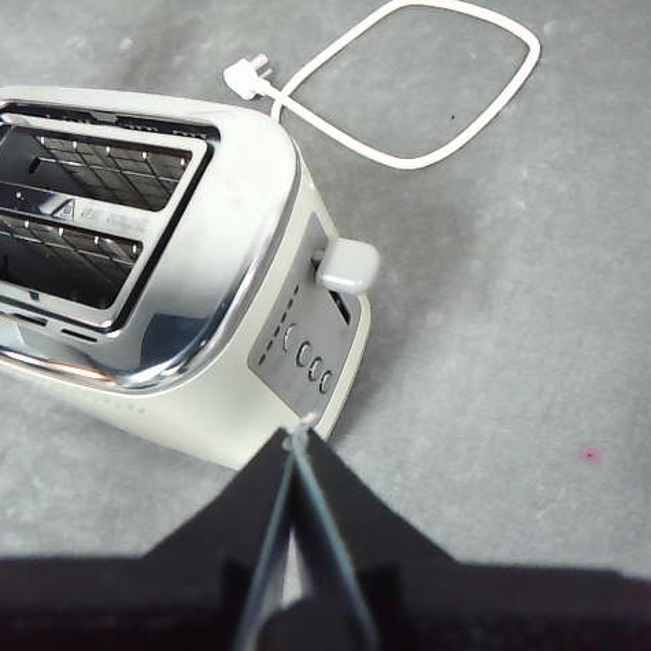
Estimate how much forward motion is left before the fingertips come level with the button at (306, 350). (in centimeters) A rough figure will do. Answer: 19 cm ahead.
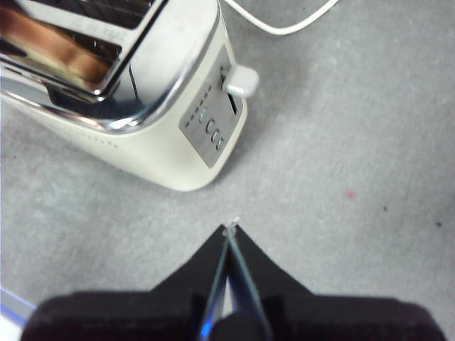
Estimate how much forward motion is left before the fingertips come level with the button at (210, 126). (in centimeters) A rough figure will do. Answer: 19 cm ahead.
